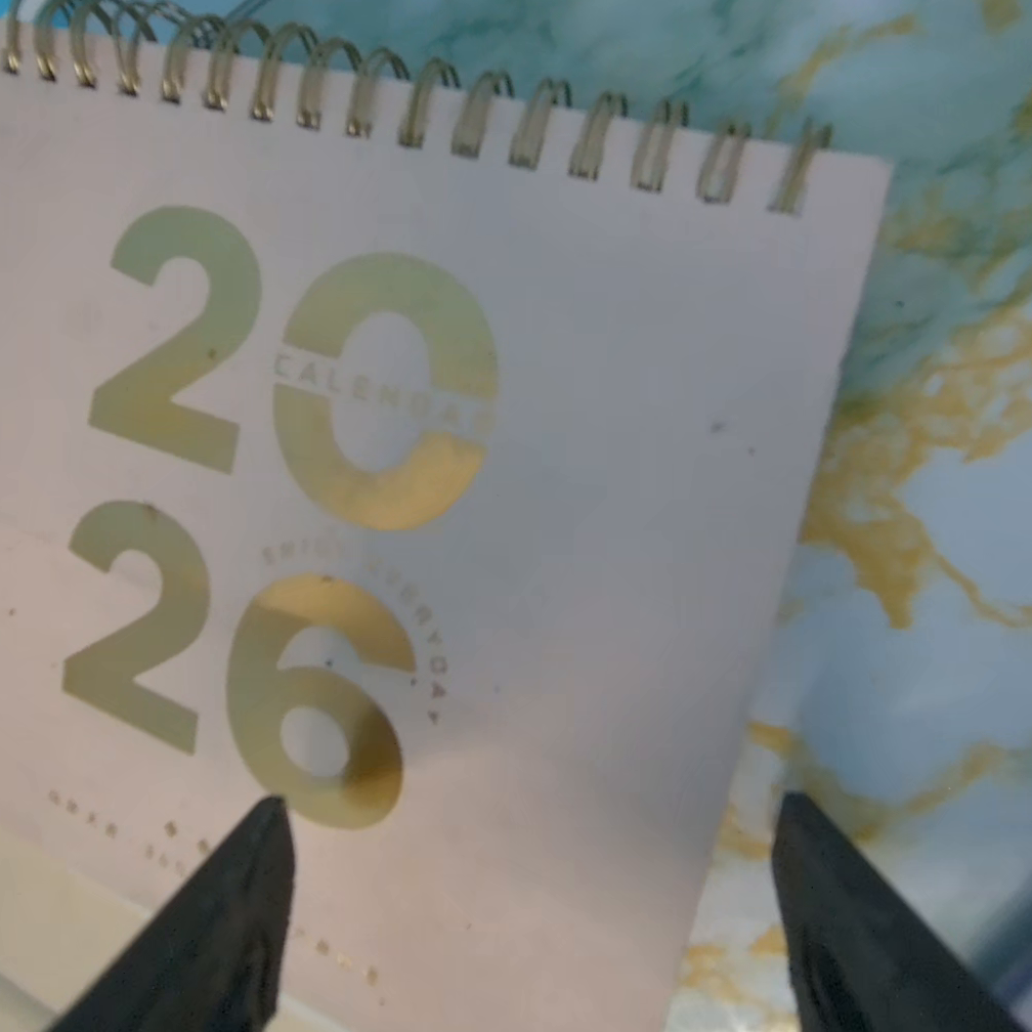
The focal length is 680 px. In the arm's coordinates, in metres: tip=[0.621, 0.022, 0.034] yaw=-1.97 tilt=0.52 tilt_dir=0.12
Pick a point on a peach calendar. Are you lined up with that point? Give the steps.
Peach calendar: pixel (399, 481)
Spot straight below the gripper: (528, 815)
Offset right in the picture ~ -0.018 m
Offset up in the picture ~ 0.046 m
Picture right, in the arm's axes = (cos(yaw), sin(yaw)) = (cos(-1.97), sin(-1.97)) = (-0.389, -0.921)
Picture up, in the arm's axes = (-sin(yaw), cos(yaw)) = (0.921, -0.389)
Move = offset right * picture right + offset up * picture up = -0.018 * (-0.389, -0.921) + 0.046 * (0.921, -0.389) = (0.049, -0.001) m
Target = tip + move = (0.621, 0.022) + (0.049, -0.001) = (0.670, 0.021) m
Length of the move = sqrt(0.049**2 + (-0.001)**2) = 0.049 m
Lined up (within 0.02 m)? 0.049 >= 0.02, so no
